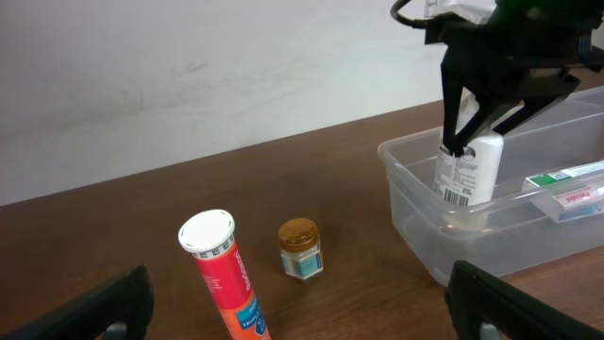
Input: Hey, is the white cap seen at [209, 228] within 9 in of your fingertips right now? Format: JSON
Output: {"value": true}
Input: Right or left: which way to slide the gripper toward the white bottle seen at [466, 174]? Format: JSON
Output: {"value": "right"}
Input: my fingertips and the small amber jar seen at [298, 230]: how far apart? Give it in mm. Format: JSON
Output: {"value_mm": 201}
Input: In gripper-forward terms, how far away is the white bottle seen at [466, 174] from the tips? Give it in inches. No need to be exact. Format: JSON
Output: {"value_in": 6}
